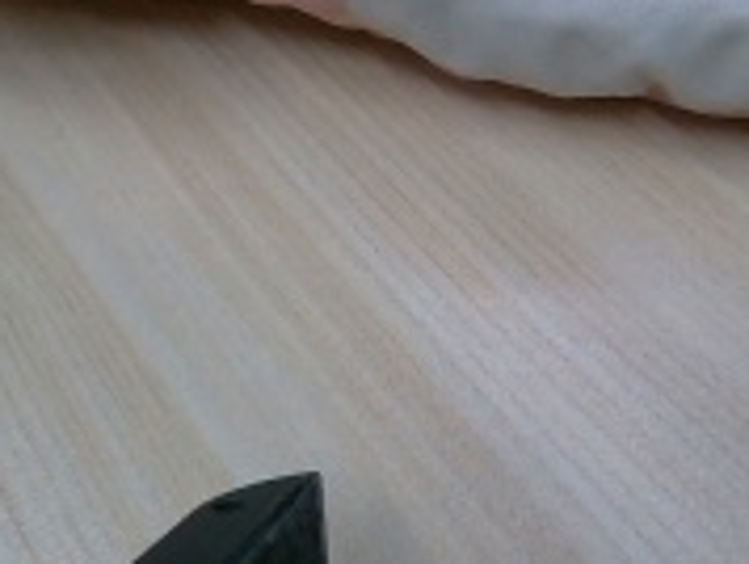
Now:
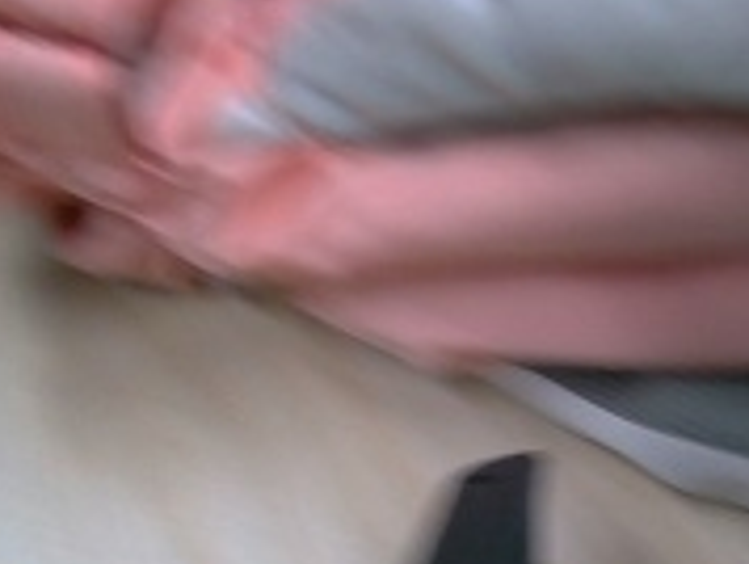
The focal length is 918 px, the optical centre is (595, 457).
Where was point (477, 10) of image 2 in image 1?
out of view
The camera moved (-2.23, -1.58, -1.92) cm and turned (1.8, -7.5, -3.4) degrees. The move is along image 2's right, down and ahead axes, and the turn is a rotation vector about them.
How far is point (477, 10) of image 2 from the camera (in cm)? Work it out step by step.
Same point in image 1: out of view, so can't triangulate
Depth by eye: about 9.2 cm
